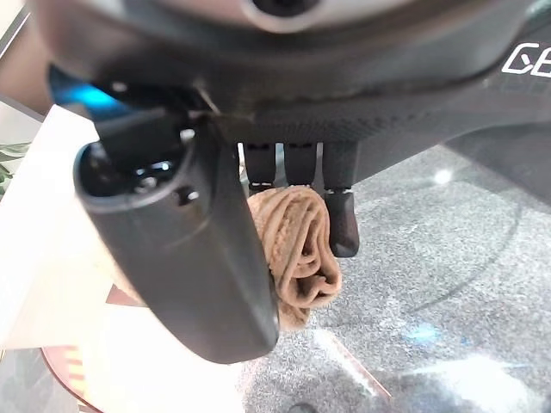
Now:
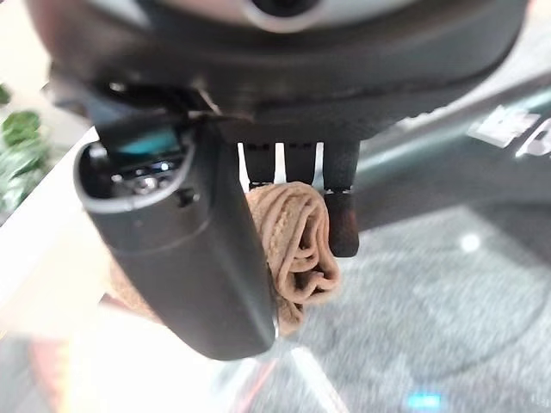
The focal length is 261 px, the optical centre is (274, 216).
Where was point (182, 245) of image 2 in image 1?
on the gripper
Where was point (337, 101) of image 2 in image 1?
on the gripper
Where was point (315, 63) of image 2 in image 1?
on the gripper
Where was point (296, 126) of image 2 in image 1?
on the gripper
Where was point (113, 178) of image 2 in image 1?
on the gripper
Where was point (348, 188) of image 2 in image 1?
on the gripper
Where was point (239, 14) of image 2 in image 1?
on the gripper
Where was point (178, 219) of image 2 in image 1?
on the gripper
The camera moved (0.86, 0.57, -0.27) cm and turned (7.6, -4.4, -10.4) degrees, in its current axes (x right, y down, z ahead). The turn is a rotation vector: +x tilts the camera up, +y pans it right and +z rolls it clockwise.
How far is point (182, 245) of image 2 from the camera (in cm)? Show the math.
Match in image 1: it moves with the camera, so can't triangulate
Estimated depth: about 6.0 cm
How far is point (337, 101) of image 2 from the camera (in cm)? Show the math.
Match in image 1: it moves with the camera, so can't triangulate
Estimated depth: about 5.4 cm
